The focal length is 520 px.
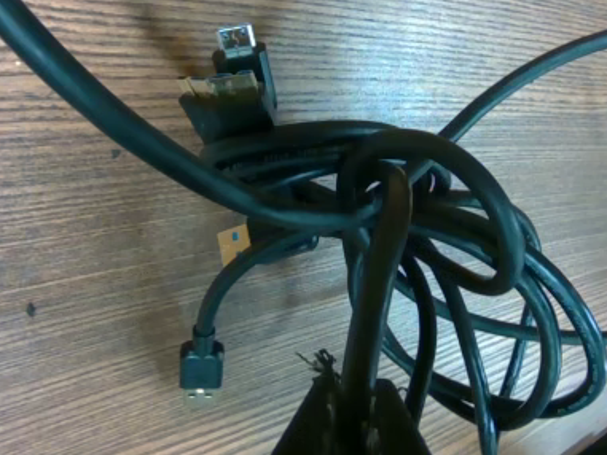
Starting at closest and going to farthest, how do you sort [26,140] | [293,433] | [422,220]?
1. [293,433]
2. [422,220]
3. [26,140]

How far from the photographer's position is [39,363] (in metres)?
0.17

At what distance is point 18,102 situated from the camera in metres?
0.14

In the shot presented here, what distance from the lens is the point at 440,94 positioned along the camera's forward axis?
8.71 inches

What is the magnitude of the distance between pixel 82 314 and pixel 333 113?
111mm

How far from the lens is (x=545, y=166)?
28.3 centimetres

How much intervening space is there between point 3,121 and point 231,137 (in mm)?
59

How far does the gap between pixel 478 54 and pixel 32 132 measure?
178 mm

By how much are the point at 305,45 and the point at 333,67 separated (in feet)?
0.05

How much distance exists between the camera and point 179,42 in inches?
6.27

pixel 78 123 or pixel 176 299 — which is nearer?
pixel 78 123

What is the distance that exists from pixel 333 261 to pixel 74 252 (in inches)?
3.98

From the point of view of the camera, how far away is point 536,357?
14.23 inches

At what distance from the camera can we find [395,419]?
0.07 meters

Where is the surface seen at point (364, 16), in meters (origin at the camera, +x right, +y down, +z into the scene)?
(0.023, -0.078, 0.188)

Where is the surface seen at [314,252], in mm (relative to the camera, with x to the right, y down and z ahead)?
(5, 10, 216)

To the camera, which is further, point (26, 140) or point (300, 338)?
point (300, 338)

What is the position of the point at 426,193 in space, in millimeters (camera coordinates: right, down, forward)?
(33, -9, 136)

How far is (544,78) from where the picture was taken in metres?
0.26

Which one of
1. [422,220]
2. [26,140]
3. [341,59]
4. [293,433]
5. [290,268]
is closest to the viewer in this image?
[293,433]

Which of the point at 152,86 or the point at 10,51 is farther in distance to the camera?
the point at 152,86

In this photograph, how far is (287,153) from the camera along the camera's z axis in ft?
0.47

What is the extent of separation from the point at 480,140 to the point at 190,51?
0.487 ft
